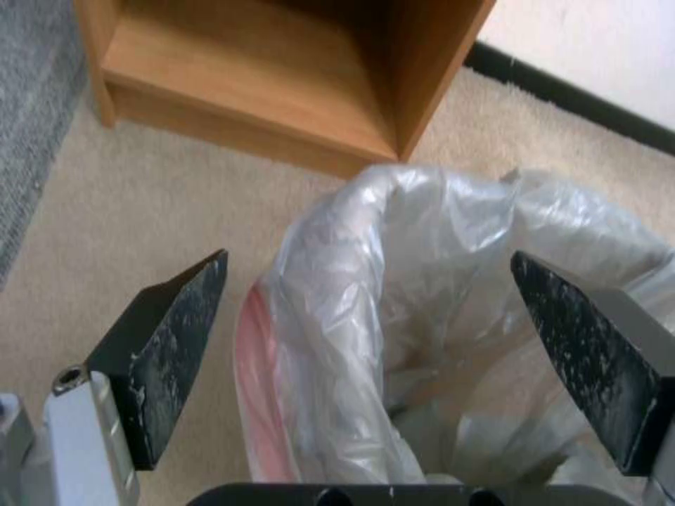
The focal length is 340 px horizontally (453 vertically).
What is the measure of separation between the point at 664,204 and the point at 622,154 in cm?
13.3

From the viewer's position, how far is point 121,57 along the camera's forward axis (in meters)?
0.388

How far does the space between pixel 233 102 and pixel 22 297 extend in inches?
10.33

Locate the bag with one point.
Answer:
(394, 281)

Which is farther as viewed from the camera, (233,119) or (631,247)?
(233,119)

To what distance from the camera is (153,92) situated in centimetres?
39.6

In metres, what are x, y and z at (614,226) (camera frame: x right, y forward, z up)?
(0.157, 0.192, 0.011)

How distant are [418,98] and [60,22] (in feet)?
1.599

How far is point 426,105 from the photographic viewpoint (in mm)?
430

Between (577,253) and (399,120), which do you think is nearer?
(577,253)

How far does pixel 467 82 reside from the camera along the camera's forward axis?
782 millimetres

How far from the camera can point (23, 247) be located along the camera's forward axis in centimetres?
34.4

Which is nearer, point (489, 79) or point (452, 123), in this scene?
point (452, 123)

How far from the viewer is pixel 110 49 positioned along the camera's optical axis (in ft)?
1.267

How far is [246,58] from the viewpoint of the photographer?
45.8 cm

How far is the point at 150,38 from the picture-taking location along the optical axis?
413 mm

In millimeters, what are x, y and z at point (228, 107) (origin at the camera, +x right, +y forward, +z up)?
(-131, 418, 132)

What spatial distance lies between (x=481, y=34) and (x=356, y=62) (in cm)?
38.4
